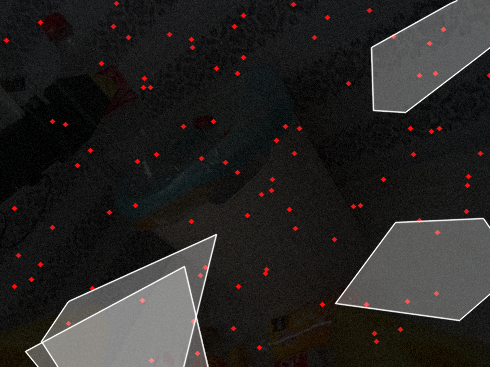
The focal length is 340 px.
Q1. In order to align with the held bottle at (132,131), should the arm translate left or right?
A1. Left

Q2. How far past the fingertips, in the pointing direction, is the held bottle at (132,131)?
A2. 33.2 cm

